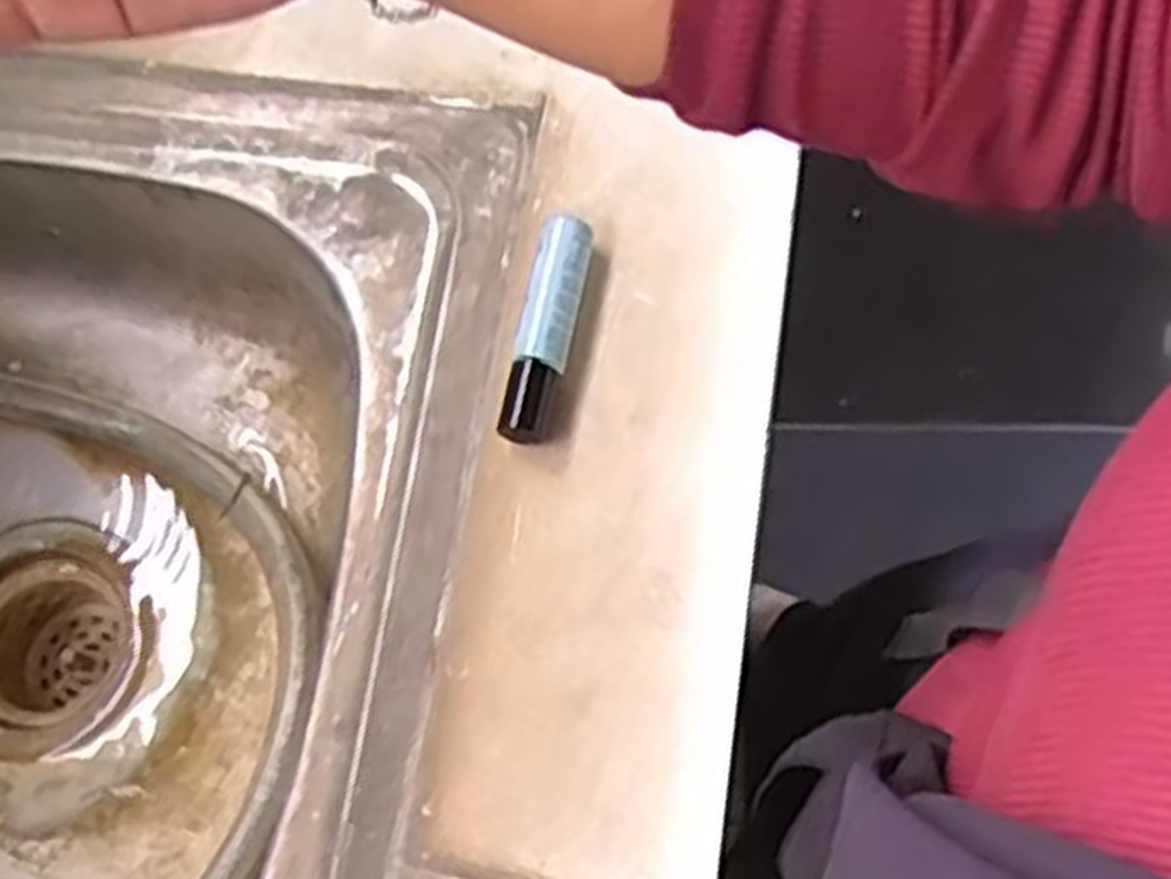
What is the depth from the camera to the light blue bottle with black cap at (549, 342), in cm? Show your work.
Edge pixels: (573, 215), (518, 443)
Actual size across the view ~ 8.6 cm
Size in pixels = sqrt((573 - 518)**2 + (443 - 215)**2) = 235 px
Focal length ~ 1250 px
Distance from the camera = focal length * actual size / size in pixels = 1250 * 8.6 / 235 = 45.7 cm
